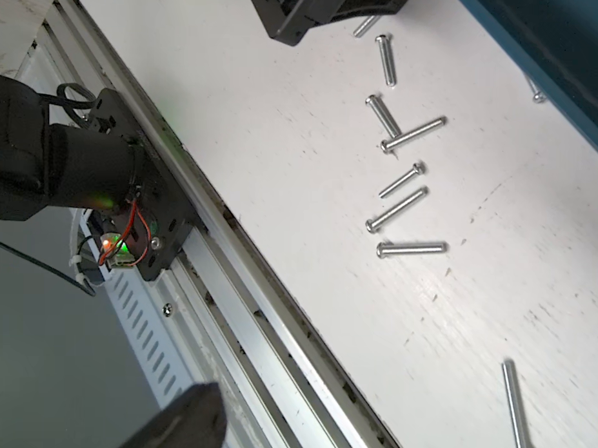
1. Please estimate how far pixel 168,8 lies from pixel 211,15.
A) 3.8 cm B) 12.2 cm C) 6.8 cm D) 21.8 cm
C
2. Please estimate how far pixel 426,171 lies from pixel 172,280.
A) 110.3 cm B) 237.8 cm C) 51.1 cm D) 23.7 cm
D
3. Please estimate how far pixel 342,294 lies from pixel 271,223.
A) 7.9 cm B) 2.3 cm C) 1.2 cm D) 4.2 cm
A
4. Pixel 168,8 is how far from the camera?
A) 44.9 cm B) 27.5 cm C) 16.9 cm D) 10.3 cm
A
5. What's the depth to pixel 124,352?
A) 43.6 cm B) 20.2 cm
A
